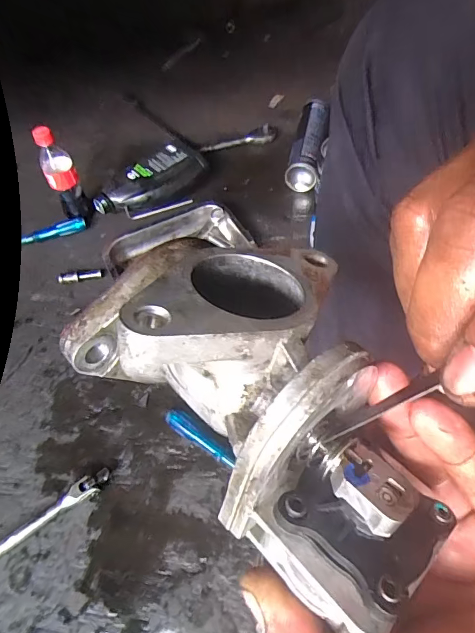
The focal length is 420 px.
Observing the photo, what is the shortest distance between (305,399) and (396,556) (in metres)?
0.055

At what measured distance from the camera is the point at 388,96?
0.300m

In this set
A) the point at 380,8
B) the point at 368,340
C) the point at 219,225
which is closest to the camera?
the point at 380,8

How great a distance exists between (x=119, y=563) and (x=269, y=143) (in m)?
0.838

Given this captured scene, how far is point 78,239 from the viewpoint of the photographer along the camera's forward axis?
0.855 metres

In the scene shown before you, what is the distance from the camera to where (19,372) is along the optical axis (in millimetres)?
705

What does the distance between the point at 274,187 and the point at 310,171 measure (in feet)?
0.293

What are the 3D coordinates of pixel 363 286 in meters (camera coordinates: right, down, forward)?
(0.116, -0.027, 0.389)

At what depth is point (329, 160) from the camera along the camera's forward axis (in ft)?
1.252

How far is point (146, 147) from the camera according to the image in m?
1.013

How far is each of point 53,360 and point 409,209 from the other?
683 millimetres

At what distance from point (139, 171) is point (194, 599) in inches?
28.89

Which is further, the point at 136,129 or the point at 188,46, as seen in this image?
the point at 188,46

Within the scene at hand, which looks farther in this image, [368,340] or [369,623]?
[368,340]

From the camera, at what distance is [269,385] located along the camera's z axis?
0.136 meters

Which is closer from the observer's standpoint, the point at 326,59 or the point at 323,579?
the point at 323,579

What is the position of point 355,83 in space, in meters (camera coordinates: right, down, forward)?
(0.089, -0.176, 0.318)

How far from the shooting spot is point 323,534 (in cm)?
12.6

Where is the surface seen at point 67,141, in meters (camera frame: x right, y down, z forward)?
(-0.426, -0.438, 1.060)

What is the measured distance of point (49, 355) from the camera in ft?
2.334

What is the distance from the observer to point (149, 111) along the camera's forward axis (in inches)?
40.59

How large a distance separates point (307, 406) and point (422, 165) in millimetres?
242

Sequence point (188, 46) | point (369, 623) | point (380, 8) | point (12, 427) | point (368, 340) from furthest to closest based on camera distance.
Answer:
point (188, 46), point (12, 427), point (368, 340), point (380, 8), point (369, 623)
